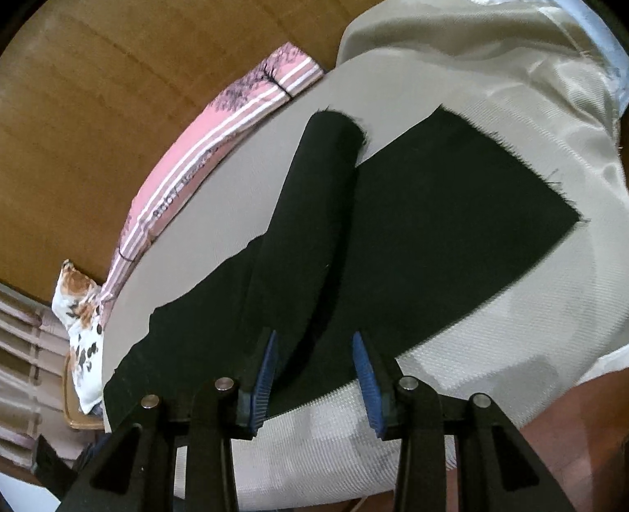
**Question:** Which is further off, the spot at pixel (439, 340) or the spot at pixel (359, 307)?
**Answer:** The spot at pixel (359, 307), it's more distant.

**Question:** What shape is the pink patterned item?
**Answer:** Long and narrow, slightly curved

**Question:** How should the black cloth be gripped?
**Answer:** Pinch it gently away from the frayed edge so that no more threads pull loose.

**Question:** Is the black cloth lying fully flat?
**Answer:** No, part of it is folded or rolled over on itself.

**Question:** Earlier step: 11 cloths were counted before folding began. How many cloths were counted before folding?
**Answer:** 11 cloths

